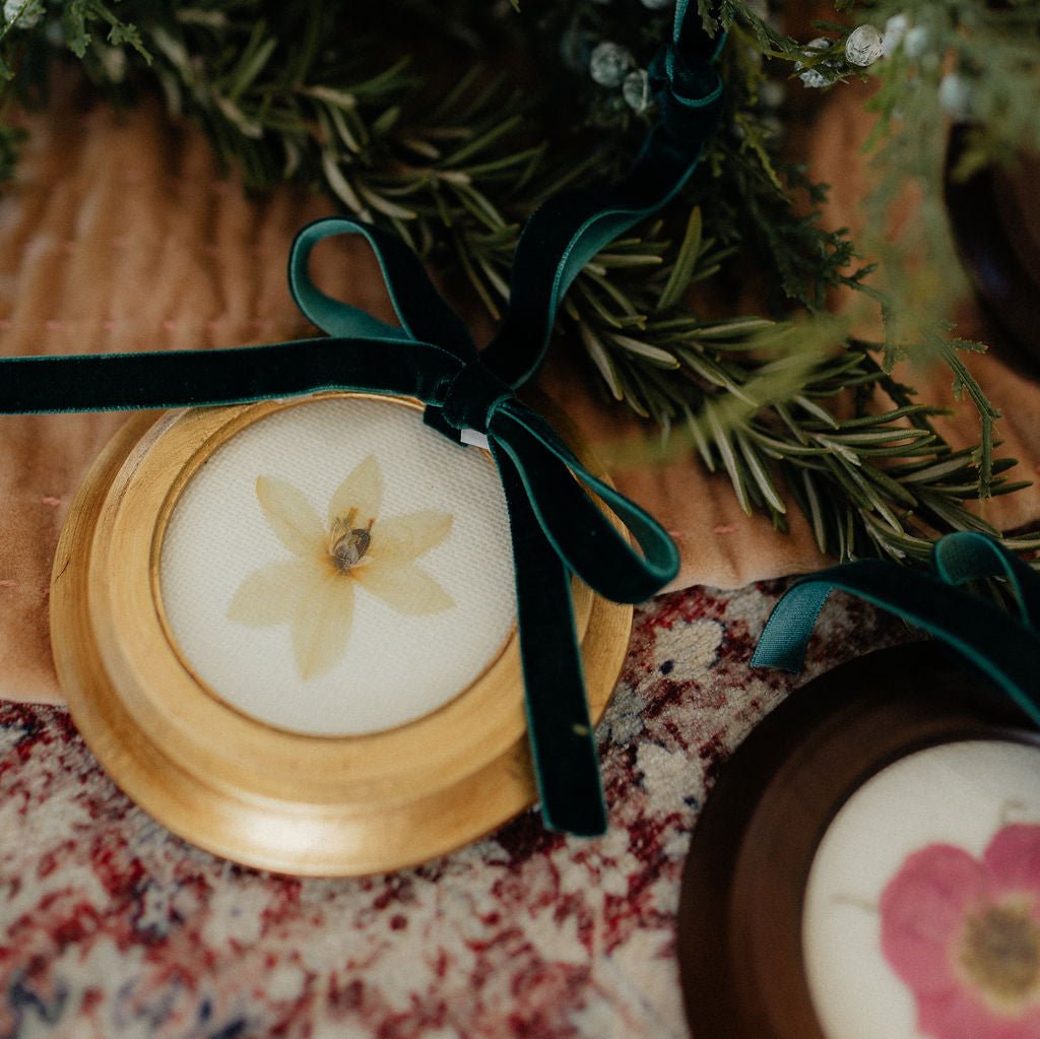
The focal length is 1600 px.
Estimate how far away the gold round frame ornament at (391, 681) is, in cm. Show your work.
Endpoints: (50, 645), (520, 645)
Actual size ~ 7.6 cm
Apparent size = 520 - 50 = 470 px
Depth = focal length * actual size / apparent size = 1600 * 7.6 / 470 = 25.9 cm
